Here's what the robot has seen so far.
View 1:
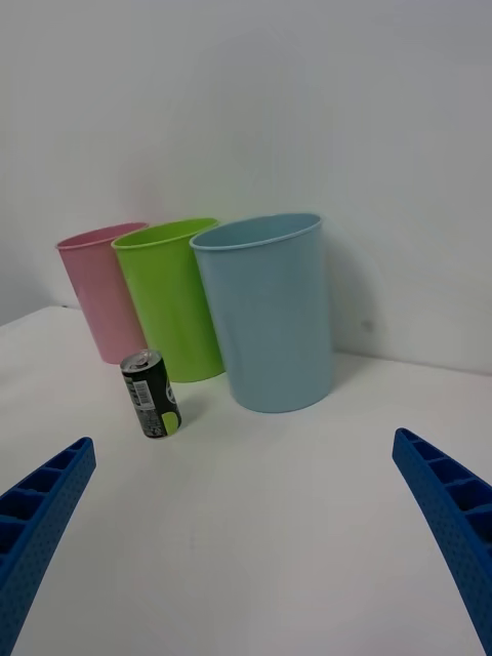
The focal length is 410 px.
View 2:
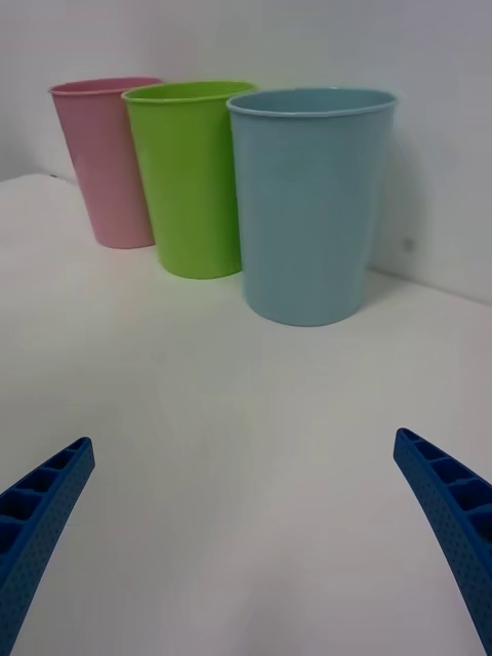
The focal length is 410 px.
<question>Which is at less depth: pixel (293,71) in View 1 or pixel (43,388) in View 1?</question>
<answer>pixel (293,71) in View 1</answer>
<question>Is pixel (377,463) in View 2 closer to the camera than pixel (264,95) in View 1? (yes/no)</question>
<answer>yes</answer>
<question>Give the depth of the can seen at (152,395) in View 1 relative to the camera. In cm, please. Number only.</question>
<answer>48.6</answer>
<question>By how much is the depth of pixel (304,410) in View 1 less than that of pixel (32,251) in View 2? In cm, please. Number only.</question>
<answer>14.3</answer>
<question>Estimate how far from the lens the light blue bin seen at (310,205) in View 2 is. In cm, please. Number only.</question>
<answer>37.4</answer>
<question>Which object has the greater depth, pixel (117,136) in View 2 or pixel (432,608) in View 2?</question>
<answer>pixel (117,136) in View 2</answer>
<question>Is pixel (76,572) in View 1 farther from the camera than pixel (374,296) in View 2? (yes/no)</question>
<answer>no</answer>
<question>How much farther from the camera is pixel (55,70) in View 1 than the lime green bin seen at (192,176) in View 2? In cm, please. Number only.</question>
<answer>26.2</answer>
